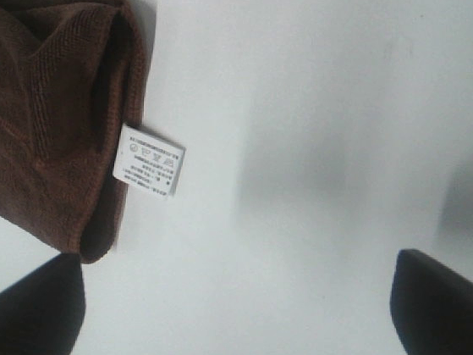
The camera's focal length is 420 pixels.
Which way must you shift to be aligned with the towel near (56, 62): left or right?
That's left.
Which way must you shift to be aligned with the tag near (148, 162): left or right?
That's left.
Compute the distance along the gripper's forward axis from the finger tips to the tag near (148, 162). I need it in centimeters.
Looks like 7.6 cm.
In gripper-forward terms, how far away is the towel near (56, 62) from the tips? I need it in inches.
2.6 in or so.
